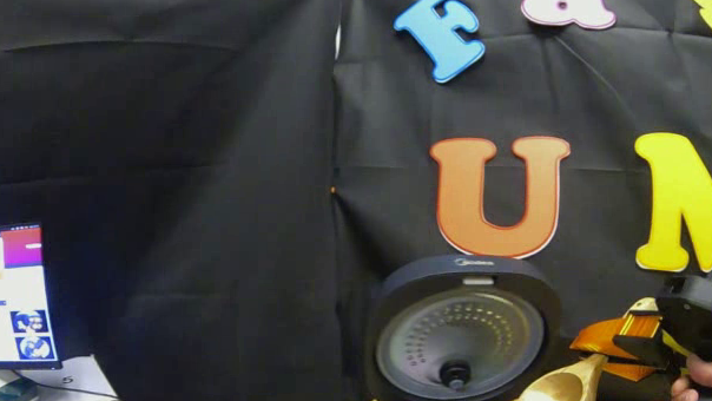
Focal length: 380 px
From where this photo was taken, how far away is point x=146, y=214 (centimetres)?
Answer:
75.0 cm
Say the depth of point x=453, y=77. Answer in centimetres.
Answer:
86.1 cm
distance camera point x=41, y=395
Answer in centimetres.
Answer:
42.7 cm
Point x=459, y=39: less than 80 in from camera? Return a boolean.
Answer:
true
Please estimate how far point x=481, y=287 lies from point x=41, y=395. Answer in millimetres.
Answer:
792 mm
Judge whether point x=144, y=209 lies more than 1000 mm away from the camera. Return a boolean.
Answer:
false
